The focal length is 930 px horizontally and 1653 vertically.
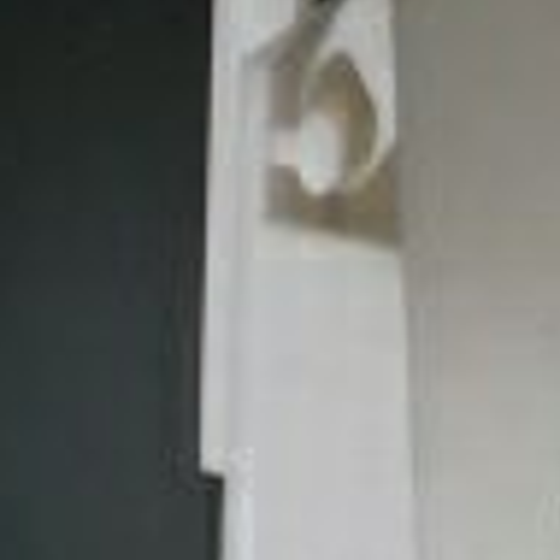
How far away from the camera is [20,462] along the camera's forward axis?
29.5 cm

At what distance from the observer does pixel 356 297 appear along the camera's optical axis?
0.407ft

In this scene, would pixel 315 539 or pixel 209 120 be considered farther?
pixel 209 120

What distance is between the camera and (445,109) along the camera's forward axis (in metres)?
0.086

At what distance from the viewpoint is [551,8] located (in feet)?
0.271

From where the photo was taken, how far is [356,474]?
0.127 meters

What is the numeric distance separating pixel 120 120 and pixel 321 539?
0.520 feet

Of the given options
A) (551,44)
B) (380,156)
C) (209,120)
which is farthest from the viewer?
(209,120)

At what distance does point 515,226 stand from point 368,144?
40 mm

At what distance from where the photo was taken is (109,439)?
288 mm

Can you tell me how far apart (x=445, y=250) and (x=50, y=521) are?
0.750 ft

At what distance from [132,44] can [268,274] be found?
0.152m

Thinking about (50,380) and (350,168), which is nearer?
(350,168)

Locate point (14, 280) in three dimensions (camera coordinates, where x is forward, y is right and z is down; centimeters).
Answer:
(28.7, -7.7, 0.0)

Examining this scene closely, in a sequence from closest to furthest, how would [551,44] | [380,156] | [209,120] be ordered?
[551,44] → [380,156] → [209,120]

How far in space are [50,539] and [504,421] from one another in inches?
9.05

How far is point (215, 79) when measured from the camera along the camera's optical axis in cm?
24.1

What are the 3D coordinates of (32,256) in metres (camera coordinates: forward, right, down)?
(0.285, -0.071, -0.004)

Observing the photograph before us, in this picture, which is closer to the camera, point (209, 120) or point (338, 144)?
point (338, 144)

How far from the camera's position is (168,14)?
26.6cm

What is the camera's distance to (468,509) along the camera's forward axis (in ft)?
0.297

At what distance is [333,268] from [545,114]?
45 mm

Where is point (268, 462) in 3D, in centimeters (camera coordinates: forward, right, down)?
(13.0, -0.2, 1.4)
